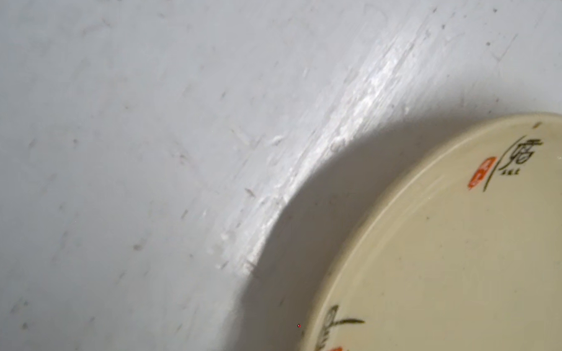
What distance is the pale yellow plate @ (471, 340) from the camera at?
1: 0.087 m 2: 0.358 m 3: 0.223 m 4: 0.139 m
4

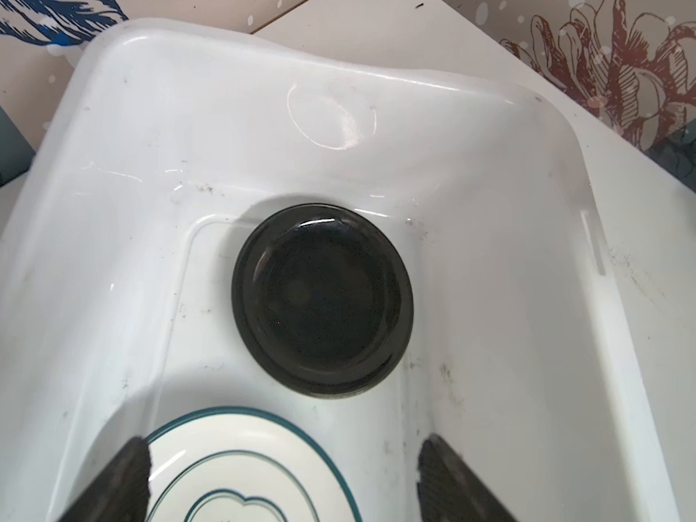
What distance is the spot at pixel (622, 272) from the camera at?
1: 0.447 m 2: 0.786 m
1

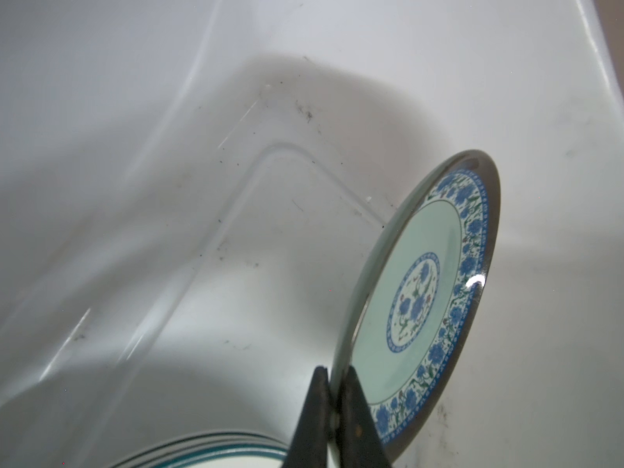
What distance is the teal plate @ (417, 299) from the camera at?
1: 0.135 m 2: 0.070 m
1

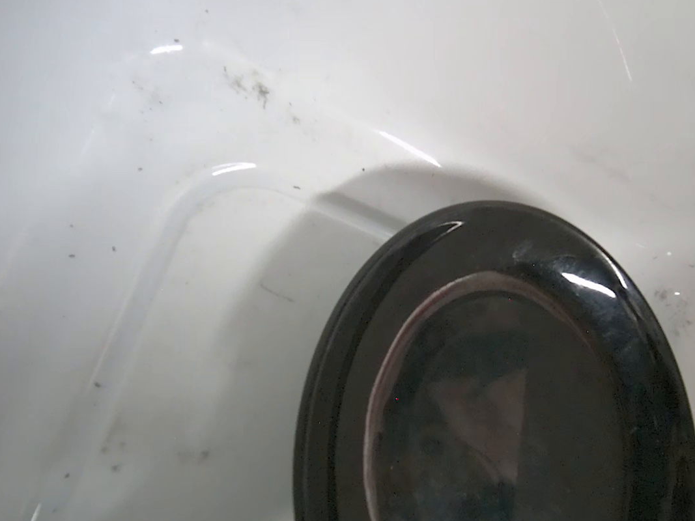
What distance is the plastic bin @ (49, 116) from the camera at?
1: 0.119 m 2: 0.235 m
1

